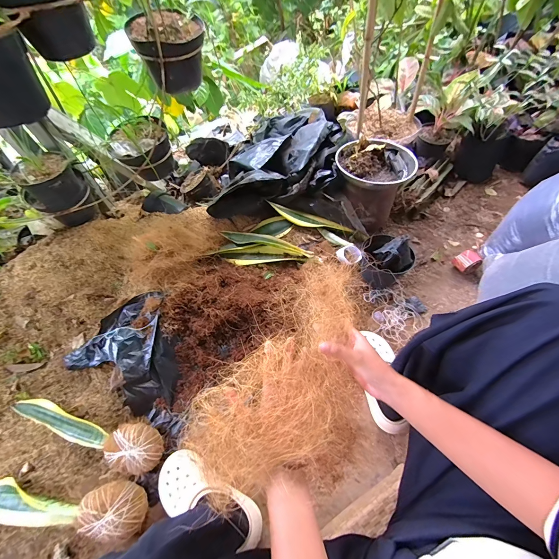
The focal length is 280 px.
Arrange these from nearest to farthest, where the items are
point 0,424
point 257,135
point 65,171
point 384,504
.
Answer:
point 384,504 < point 0,424 < point 65,171 < point 257,135

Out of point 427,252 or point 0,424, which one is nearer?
point 0,424

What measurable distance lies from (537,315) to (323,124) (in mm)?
923

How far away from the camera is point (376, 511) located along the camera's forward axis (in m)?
0.480

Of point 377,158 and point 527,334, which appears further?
point 377,158

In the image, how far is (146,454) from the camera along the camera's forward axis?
2.100ft

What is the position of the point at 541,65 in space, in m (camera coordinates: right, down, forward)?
(0.895, -0.730, 0.950)

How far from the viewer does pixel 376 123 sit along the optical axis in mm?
1068

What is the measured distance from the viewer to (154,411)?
73.4cm

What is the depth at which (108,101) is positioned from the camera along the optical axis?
3.470 ft

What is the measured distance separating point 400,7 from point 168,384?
1260 mm

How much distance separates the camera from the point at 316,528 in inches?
12.96

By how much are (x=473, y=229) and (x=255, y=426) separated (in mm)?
1095

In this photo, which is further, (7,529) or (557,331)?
(7,529)

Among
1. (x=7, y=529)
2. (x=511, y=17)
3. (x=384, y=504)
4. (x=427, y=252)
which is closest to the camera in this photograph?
(x=384, y=504)

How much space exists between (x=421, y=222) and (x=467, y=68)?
2.803ft

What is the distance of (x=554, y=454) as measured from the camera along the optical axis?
329 mm

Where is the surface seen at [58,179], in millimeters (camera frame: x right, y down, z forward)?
(-633, -285, 798)

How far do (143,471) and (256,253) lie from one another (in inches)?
24.98

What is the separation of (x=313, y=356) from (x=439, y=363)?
9.11 inches

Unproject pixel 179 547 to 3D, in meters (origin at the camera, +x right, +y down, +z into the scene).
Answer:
(-0.137, 0.369, 0.383)

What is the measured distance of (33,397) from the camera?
2.357 feet

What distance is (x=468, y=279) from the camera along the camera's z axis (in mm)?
912
